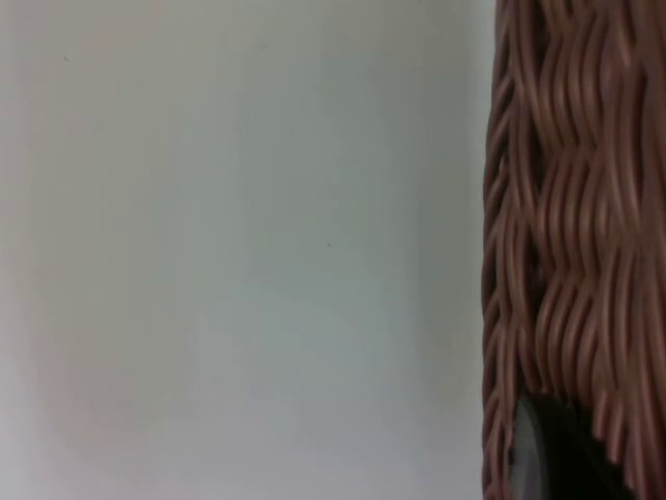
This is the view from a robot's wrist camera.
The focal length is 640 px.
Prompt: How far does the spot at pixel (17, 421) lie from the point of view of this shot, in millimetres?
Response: Close to 247 mm.

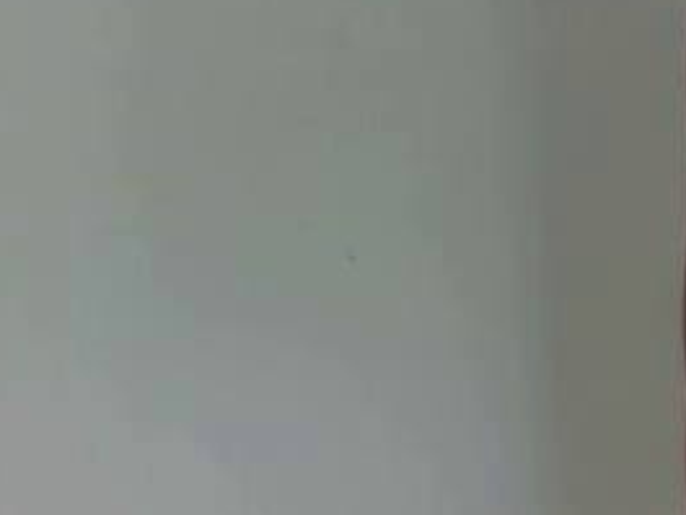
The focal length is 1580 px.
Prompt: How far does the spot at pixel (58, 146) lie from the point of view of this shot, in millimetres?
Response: Close to 281 mm.

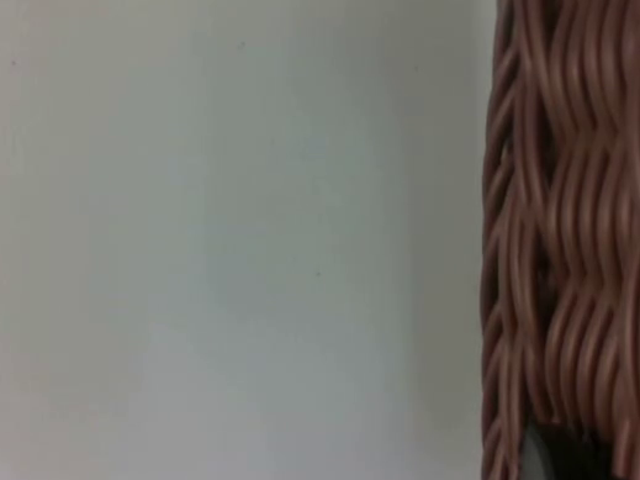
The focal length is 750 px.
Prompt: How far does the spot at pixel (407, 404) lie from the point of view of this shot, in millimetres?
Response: Close to 325 mm.

